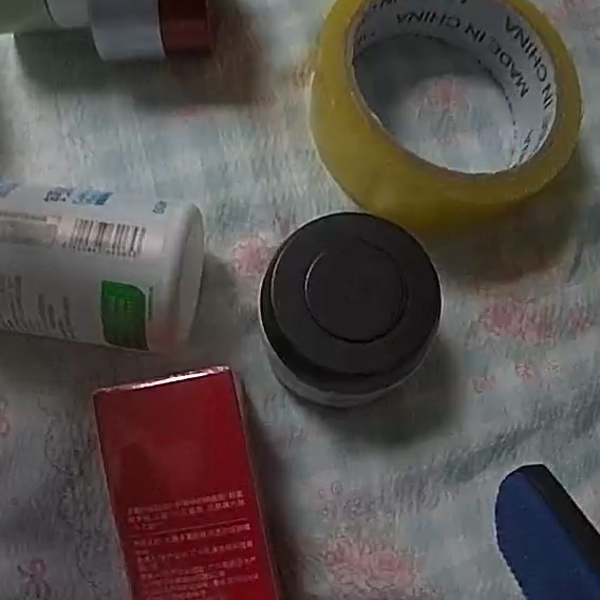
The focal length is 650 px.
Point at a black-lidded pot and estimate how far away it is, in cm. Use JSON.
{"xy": [348, 304], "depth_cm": 18.0}
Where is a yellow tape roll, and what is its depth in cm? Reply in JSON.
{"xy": [453, 4], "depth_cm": 21.9}
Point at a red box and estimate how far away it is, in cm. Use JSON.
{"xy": [172, 437], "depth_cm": 17.6}
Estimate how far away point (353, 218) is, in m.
0.187
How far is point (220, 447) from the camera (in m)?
0.174
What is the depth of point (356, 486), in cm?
20.4
